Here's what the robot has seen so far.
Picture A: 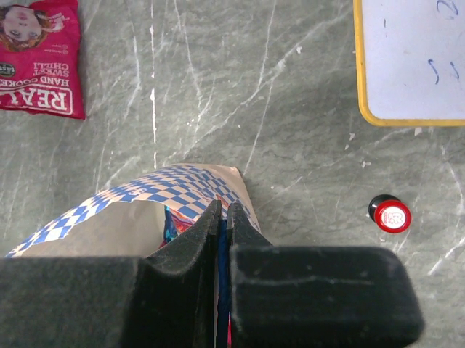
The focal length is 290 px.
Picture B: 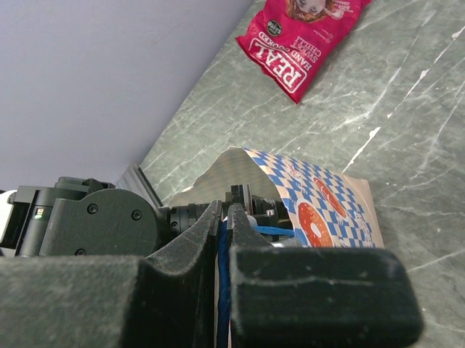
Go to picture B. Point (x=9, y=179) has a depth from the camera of 0.706 m.
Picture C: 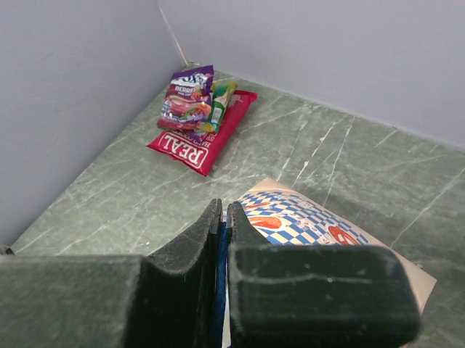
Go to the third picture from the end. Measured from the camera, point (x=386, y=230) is 0.303 m away.
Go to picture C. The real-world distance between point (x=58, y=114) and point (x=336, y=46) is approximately 0.646 m.
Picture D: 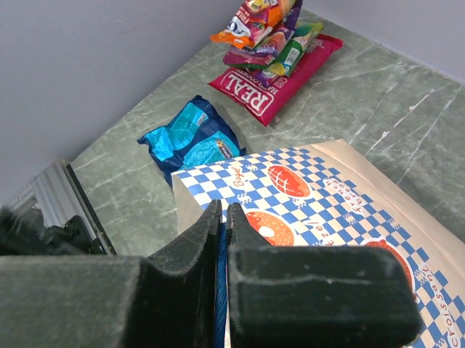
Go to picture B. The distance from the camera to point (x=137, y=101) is 0.776 m.
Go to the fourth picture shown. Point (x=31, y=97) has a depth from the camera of 0.607 m.
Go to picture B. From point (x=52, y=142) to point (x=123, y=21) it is 0.346 m.
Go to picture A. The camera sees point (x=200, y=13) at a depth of 0.474 m.
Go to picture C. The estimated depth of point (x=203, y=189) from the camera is 0.643 m.
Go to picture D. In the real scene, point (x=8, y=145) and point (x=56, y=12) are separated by 0.317 m, point to point.
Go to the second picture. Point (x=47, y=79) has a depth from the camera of 0.630 m.
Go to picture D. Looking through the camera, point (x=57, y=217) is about 0.662 m away.
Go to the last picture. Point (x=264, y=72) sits 0.586 m from the camera.
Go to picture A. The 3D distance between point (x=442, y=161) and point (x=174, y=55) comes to 0.433 m.
